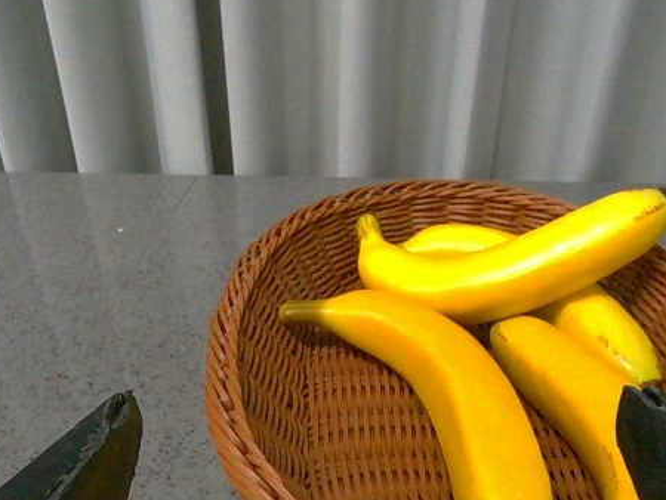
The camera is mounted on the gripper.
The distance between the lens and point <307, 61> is 24 inches.
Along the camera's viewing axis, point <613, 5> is 23 inches out.
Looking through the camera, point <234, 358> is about 10 inches away.
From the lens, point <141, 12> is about 23 inches away.
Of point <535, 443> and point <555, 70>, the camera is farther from point <555, 70>.
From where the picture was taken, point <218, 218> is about 21 inches away.
